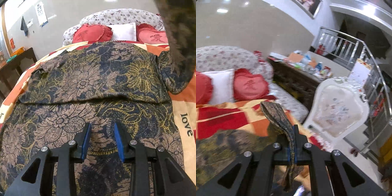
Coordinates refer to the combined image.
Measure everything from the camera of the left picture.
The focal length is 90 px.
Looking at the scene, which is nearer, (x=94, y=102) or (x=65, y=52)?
(x=94, y=102)

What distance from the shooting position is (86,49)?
0.29 metres

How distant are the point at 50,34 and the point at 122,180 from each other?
175.6 centimetres

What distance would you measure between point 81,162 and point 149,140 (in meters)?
0.09

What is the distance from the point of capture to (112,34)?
617 millimetres

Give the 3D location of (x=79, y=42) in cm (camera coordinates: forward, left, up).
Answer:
(69.3, 16.8, 48.7)

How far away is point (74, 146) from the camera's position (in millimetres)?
73

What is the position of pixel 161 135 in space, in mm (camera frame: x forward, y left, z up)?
(100, -88, -52)

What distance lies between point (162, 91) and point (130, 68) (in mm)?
89

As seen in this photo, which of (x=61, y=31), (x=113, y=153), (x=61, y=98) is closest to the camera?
(x=113, y=153)

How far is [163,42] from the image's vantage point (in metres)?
0.51

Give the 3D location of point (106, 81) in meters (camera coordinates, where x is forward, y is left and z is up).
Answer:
(0.192, -0.018, 0.034)

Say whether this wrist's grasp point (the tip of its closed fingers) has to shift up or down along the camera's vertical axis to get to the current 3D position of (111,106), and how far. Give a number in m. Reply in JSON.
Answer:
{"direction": "up", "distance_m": 0.027}

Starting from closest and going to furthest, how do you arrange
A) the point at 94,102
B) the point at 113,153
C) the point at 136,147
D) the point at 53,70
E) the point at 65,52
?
the point at 136,147 < the point at 113,153 < the point at 94,102 < the point at 53,70 < the point at 65,52

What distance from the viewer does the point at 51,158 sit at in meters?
0.06

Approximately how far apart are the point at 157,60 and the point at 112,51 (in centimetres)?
12.4

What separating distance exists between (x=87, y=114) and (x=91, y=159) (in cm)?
7.4

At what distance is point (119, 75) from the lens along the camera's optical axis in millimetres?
192

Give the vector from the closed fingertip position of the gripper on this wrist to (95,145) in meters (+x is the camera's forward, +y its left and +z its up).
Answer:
(-0.015, 0.011, -0.023)

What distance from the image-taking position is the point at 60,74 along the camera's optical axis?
0.892 feet

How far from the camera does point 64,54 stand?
1.063ft

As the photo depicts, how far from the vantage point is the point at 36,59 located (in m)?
1.49

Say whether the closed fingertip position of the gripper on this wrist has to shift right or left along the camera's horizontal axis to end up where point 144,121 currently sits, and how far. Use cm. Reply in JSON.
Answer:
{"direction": "right", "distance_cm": 6.1}

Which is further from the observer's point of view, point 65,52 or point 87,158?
point 65,52

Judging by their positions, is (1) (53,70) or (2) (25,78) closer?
(1) (53,70)

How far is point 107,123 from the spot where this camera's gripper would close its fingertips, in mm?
8

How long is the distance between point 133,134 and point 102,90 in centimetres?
9.9
